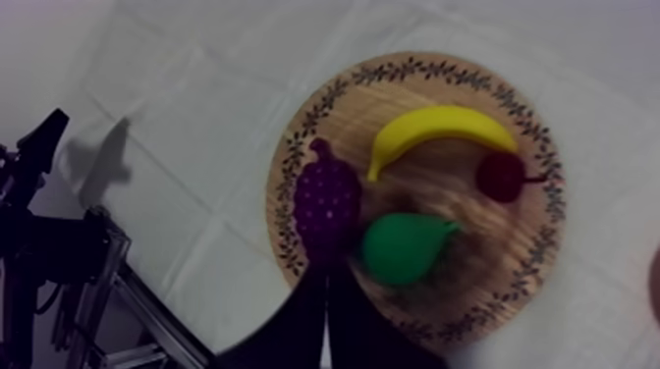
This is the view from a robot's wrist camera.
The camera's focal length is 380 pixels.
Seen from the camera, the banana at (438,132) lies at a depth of 13.9 inches.
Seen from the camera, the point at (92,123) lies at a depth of 21.2 inches.
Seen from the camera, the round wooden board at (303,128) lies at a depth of 16.2 inches.
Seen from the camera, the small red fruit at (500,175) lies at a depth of 12.2 inches.
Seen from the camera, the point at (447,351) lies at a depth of 13.4 inches.
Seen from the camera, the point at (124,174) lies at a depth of 19.5 inches.
